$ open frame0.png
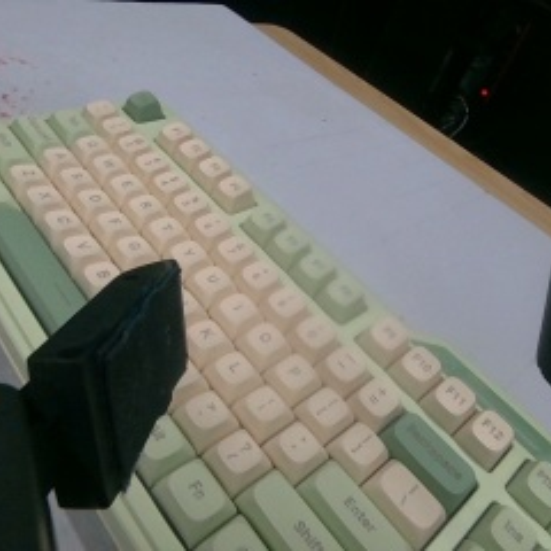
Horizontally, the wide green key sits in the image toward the right.
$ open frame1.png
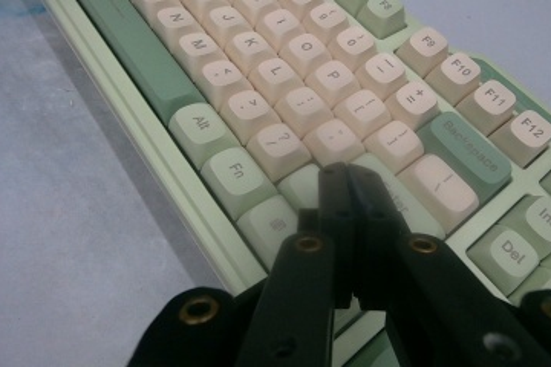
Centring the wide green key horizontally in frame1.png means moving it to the left.
